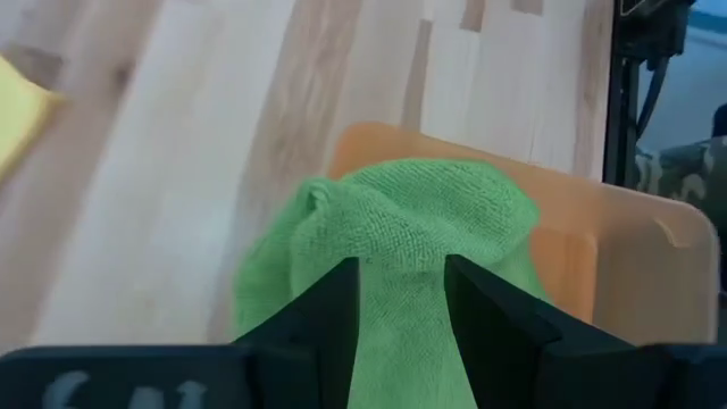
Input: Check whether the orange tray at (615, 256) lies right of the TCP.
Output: yep
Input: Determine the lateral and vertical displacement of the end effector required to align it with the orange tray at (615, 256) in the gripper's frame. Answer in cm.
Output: 14.1 to the right, then 4.8 down
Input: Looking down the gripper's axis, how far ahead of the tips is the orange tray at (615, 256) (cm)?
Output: 10.3
